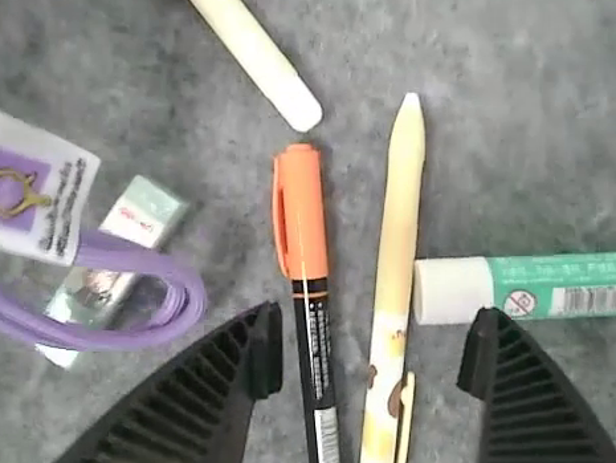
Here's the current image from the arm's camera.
How far into the scene is the orange marker at x=308, y=304, counting from the camera (centimeters)? No need to be exact. Leave out the unit.
18
Estimate the camera's range to the glue stick at x=553, y=284. In centimeters, please. No need to be exact. Leave out the unit.
17
Along the viewing direction, how far away is the spot at pixel x=187, y=337 (centimeters)? No need to be exact. Leave out the unit.
20
Quick one: depth of the pale yellow pen at x=227, y=19 (centimeters)? No need to be exact. Leave out the unit.
19
Could you estimate how far the cream spotted pen at x=394, y=251 is from the camera (centimeters)? No need to be exact. Leave out the unit.
18
How far is the spot at pixel x=11, y=455 from me, looking through this camera (centimeters)? No need to be exact. Leave out the unit.
20
Distance of the spot at pixel x=200, y=330 relative to the orange marker at x=308, y=304 (centimeters)? No need to be exact. Leave out the unit.
4
